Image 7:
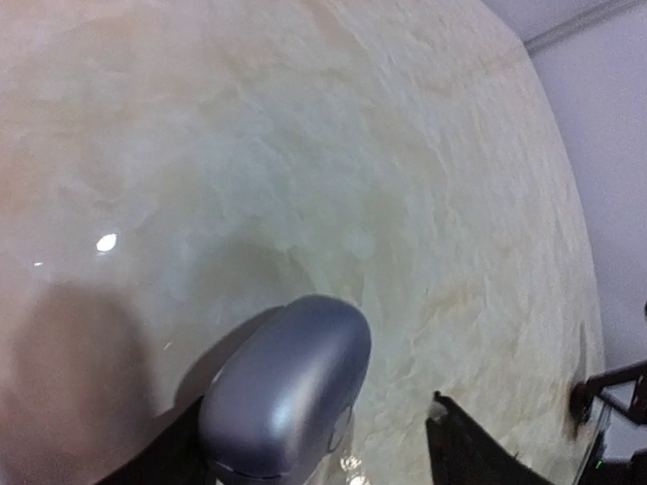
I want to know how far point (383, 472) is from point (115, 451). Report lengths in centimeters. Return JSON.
{"answer_cm": 11.1}

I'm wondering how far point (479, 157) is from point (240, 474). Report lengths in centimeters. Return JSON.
{"answer_cm": 25.2}

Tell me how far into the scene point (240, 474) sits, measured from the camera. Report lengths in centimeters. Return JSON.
{"answer_cm": 6.4}

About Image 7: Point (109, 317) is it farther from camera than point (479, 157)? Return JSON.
{"answer": false}

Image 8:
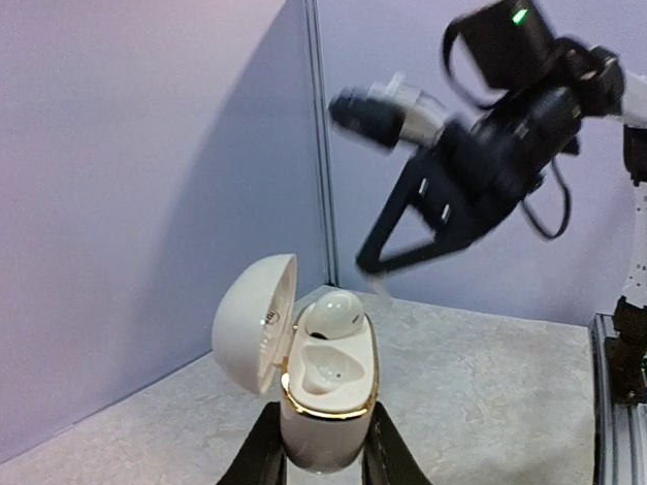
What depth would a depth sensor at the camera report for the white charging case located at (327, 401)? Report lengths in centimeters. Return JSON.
{"answer_cm": 6.8}

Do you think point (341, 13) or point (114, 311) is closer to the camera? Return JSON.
{"answer": "point (114, 311)"}

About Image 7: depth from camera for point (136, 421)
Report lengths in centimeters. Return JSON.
{"answer_cm": 8.3}

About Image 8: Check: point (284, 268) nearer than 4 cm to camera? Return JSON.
{"answer": false}

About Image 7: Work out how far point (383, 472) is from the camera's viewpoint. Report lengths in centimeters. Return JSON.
{"answer_cm": 13.2}

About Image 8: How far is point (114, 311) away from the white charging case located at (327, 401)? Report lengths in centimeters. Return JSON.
{"answer_cm": 59.4}

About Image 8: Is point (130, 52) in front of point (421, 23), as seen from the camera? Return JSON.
{"answer": true}

